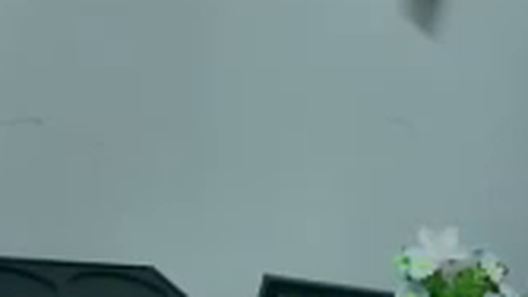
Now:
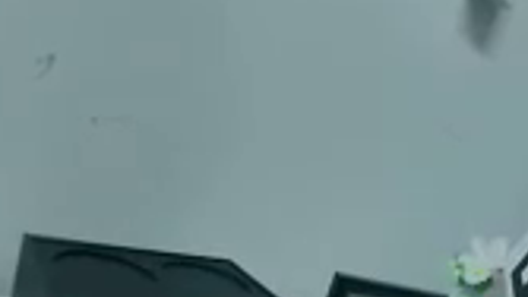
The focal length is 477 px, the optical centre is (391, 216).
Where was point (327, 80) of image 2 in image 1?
[255, 69]
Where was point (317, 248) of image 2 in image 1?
[253, 253]
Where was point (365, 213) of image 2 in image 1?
[307, 209]
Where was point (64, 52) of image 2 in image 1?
out of view
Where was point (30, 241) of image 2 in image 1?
out of view
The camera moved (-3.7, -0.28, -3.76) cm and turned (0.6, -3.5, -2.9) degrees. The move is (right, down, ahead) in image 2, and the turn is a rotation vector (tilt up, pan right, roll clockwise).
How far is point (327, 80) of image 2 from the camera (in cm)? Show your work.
Match in image 1: (255, 69)
Lens distortion: too large to triangulate
Depth by eye: about 57.6 cm
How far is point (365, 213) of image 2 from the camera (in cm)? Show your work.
Match in image 1: (307, 209)
Lens distortion: small
Without the rotation = (307, 209) rotated by (-0.6, 3.5, 2.9) degrees = (337, 211)
Parallax in x = 337 - 365 = -28 px
Pixels from centre = 337 - 391 = -54 px
Depth = (focal length * move right - pixels from centre * move ahead) / parallax = (477 * (-3.7) - (-54) * (-3.76)) / (-28) = (-1764.9 - 203.04) / (-28) = -1967.94 / (-28) = 70.3 cm
